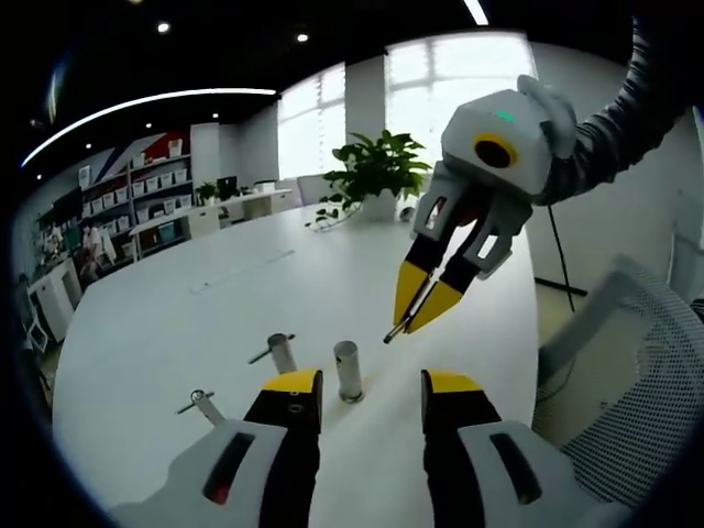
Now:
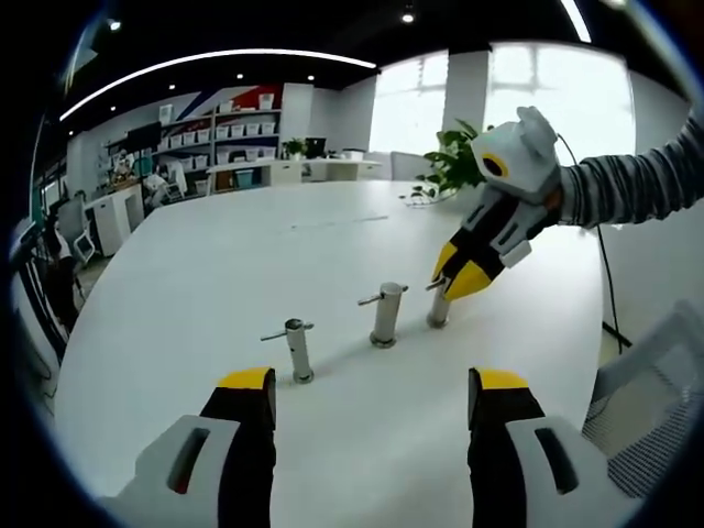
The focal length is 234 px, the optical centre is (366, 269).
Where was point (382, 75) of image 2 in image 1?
[282, 100]
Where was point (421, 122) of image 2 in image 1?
[325, 140]
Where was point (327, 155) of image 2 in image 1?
[240, 193]
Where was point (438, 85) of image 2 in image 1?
[337, 99]
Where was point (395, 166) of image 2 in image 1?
[303, 191]
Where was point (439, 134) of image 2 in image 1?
[334, 151]
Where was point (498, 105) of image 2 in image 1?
[398, 106]
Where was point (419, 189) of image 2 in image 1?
[323, 212]
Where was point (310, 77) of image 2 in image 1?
[215, 115]
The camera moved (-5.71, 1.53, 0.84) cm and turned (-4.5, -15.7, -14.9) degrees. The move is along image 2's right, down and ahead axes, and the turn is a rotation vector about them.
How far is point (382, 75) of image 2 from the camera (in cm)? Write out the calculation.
Match in image 1: (282, 100)
Lens distortion: too large to triangulate
Depth by eye ≈ 344.2 cm
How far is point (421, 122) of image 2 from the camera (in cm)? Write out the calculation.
Match in image 1: (325, 140)
Lens distortion: too large to triangulate
Depth by eye ≈ 304.2 cm
